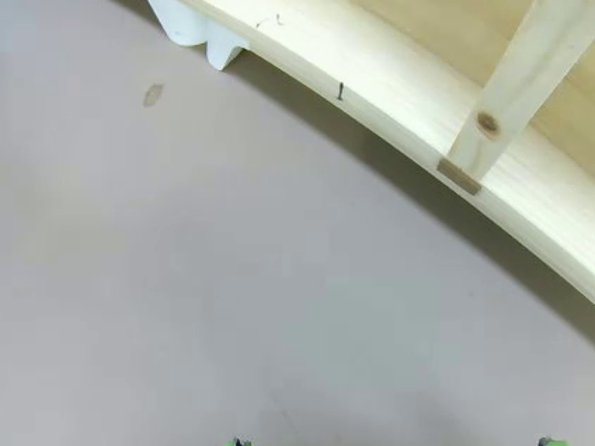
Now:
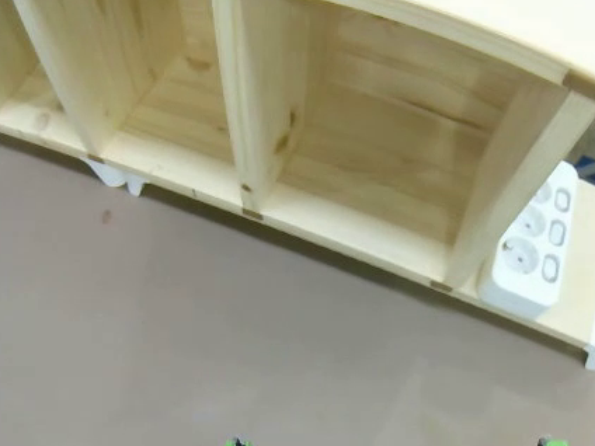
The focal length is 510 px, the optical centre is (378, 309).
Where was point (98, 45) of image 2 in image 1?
out of view
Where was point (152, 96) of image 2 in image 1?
out of view
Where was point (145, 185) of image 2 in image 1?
[239, 53]
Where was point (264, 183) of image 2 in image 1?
[520, 124]
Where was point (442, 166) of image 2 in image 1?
out of view
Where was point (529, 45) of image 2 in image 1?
out of view
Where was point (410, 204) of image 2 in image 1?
out of view
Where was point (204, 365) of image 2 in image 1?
[272, 438]
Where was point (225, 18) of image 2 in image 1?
out of view
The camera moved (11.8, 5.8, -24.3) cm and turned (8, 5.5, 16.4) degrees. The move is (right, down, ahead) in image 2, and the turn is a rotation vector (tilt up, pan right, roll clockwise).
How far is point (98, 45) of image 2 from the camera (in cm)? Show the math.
Match in image 1: out of view, so can't triangulate
Depth ≈ 36.9 cm
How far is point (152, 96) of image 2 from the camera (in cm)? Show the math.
Match in image 1: out of view, so can't triangulate
Depth ≈ 48.3 cm
